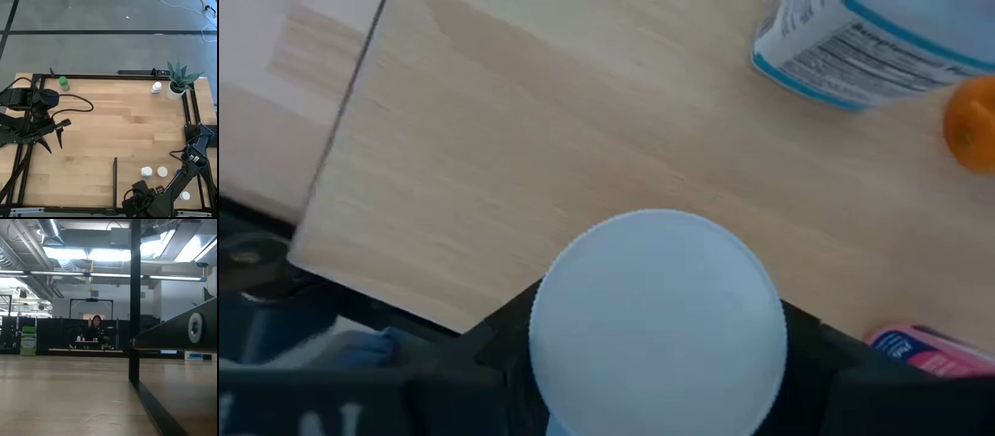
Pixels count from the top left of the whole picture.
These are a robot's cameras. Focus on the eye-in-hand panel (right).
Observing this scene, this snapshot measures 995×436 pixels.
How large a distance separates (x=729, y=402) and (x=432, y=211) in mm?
120

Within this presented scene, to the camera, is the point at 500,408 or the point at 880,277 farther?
the point at 880,277

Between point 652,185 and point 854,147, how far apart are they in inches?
2.99

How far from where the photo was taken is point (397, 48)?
0.449 feet

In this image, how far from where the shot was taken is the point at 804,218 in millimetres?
145

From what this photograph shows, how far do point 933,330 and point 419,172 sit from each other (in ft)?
0.658

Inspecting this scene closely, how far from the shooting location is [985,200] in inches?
5.71

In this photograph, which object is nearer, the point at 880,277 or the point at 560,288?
the point at 560,288

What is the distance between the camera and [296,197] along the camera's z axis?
0.192 metres

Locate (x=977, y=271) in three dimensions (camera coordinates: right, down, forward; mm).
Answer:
(141, 20, 147)

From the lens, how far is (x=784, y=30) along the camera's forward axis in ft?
0.371

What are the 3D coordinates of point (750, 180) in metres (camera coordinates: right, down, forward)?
(0.053, -0.013, 0.143)

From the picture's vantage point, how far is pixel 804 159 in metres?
0.143

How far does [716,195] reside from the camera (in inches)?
5.66

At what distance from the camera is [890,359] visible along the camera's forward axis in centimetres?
5.9

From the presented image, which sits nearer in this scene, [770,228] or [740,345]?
[740,345]

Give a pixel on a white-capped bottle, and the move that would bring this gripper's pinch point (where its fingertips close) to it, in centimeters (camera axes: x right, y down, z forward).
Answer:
[658,317], offset (-0.2, -0.1, -4.1)

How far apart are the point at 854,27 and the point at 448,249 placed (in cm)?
14.1
